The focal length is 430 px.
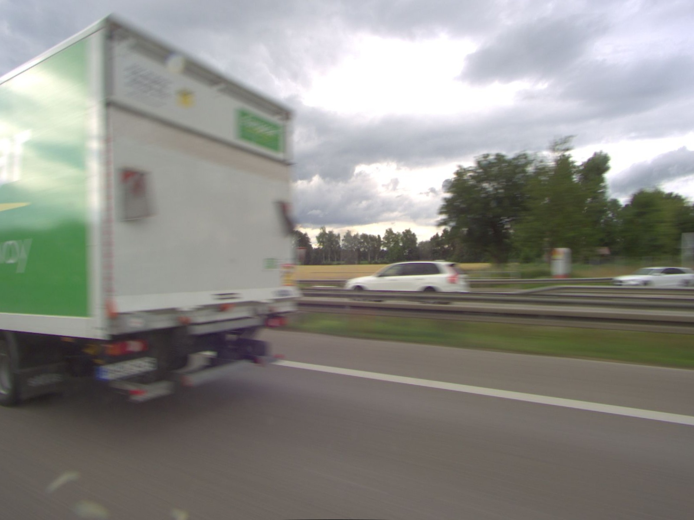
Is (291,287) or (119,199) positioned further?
(291,287)

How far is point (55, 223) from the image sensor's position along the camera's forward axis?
3.73m

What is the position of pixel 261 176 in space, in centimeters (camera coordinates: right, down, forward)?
(-71, -66, 350)

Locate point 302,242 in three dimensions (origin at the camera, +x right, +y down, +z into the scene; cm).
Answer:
(-43, -16, 410)

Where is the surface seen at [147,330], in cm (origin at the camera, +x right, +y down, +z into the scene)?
(-146, 50, 306)

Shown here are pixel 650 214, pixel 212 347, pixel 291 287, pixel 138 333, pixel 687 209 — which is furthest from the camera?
pixel 687 209

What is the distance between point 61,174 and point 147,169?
3.97 ft

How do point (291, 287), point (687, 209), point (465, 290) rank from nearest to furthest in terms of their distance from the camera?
1. point (291, 287)
2. point (465, 290)
3. point (687, 209)

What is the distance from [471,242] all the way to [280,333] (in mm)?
60613

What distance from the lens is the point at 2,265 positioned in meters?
4.22

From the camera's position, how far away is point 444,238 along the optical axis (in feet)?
176

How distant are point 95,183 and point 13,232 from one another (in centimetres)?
146

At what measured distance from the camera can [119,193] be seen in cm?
325

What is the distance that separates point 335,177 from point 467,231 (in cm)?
4755

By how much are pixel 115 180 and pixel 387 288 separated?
13966 millimetres

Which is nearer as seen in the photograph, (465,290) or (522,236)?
(465,290)

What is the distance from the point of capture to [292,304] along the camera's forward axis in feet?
12.5

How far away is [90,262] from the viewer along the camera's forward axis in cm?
345

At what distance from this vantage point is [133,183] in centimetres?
316

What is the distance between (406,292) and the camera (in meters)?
14.2

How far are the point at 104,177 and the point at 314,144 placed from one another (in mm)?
1950

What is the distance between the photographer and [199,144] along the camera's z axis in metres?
2.94

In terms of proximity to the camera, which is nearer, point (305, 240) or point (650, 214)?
point (305, 240)
